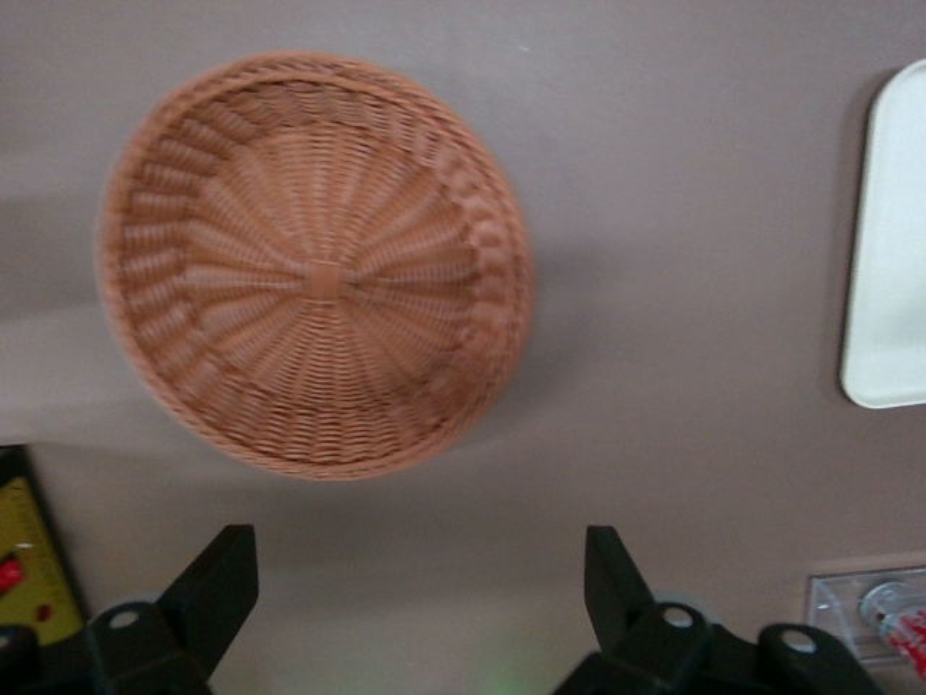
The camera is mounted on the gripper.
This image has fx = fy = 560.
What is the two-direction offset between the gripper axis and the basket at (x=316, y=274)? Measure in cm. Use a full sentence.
Aligning the claw with the basket at (x=316, y=274) in the end effector's frame takes 9.9 cm to the left and 6.9 cm up.

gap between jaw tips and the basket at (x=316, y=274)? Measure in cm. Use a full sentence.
The Euclidean distance from the gripper fingertips to the basket at (x=316, y=274) is 29.7 cm.

